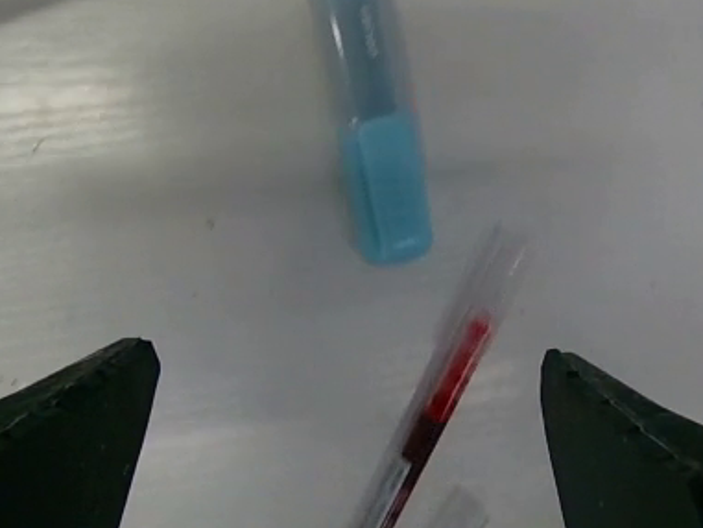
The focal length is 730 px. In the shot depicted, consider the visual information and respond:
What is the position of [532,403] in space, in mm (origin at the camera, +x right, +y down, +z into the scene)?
(65, 50, 257)

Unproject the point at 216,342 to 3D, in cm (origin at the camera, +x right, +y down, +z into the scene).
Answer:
(-4.2, 2.5, 22.8)

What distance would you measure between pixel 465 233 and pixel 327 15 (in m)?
0.081

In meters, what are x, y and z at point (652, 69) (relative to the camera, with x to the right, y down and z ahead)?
(0.101, -0.065, 0.240)

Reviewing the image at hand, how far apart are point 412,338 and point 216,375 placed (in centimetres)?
6.5

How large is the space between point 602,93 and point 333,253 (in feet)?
0.341

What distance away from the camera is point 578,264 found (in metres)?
0.249

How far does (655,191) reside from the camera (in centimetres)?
25.0

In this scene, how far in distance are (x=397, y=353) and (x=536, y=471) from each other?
0.074 m

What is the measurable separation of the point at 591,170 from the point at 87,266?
0.539ft

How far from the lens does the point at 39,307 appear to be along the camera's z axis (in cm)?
21.5

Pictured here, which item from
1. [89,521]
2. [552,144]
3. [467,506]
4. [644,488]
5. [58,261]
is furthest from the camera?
[467,506]

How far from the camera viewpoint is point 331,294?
233 mm

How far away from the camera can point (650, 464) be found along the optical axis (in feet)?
0.298

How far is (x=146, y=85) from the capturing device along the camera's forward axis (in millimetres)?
208

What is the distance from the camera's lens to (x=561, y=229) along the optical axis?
24.5 cm

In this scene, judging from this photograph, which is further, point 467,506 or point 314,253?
point 467,506

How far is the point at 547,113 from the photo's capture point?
0.235m

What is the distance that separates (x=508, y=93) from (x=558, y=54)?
0.068 ft

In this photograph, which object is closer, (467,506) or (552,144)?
(552,144)

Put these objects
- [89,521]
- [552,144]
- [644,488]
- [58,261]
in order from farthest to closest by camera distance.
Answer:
[552,144], [58,261], [89,521], [644,488]

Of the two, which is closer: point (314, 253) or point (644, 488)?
point (644, 488)

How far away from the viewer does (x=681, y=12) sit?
0.782 ft
